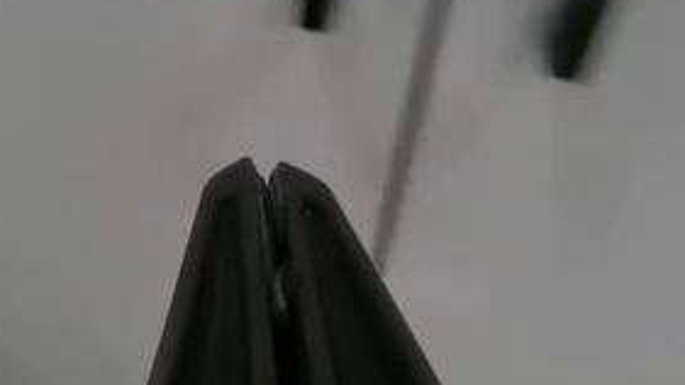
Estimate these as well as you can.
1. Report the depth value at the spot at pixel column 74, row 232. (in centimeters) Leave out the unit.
37.2
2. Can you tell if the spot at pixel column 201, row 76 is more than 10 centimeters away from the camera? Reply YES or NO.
YES
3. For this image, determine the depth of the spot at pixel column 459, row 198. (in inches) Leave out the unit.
13.0
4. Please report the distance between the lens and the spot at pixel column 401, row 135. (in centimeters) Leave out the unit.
31.1
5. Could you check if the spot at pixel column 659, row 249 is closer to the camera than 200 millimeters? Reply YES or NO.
NO
